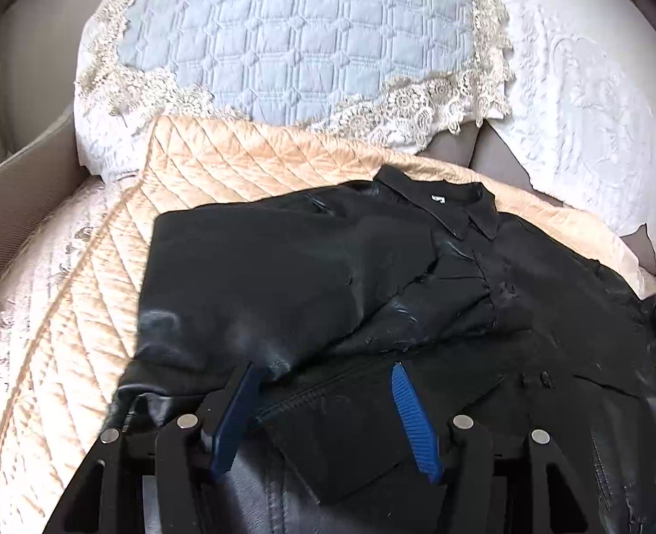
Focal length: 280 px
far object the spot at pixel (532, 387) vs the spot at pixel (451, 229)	The spot at pixel (451, 229).
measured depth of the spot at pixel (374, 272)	21 cm.
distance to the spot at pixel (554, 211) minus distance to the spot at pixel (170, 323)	27 cm.
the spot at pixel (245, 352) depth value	15 cm.
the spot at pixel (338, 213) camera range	27 cm.
